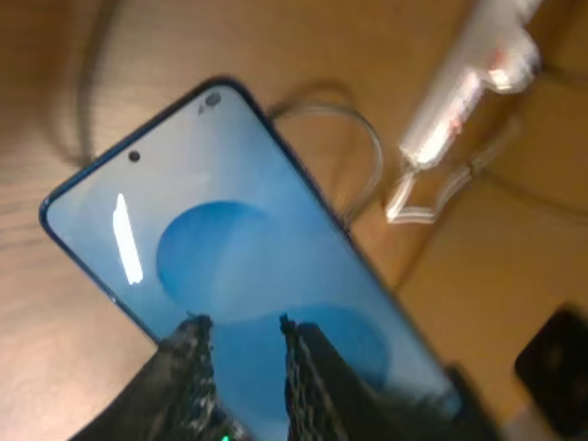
Query: Report the depth value at the phone at <192, 219>. Report lengths in inches.
Result: about 6.0 inches
Query: Do I correct left or right to get aligned with the phone at <192, 219>?
Result: left
